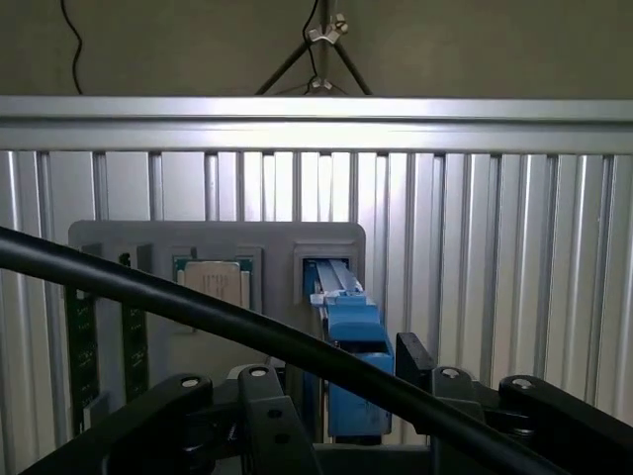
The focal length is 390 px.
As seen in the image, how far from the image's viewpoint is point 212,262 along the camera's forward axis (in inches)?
10.06

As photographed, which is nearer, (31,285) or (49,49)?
(31,285)

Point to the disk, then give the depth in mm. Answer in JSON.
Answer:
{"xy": [351, 332], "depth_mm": 112}

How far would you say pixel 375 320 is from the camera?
0.372ft

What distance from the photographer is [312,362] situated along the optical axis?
7.9 centimetres

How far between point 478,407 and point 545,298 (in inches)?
9.14

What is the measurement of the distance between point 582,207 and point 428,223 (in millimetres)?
112

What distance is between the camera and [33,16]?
3.529 ft

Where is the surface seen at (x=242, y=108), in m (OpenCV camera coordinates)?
(-0.051, -0.092, 0.268)

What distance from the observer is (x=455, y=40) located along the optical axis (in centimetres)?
111.6

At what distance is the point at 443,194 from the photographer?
27.6cm

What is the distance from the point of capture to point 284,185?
0.27m

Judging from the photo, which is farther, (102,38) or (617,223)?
(102,38)

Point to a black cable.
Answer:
[199,308]

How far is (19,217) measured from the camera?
0.896ft

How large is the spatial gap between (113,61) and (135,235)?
3.459 feet

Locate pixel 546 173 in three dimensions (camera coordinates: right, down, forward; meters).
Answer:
(0.165, -0.049, 0.277)

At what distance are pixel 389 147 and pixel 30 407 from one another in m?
0.33
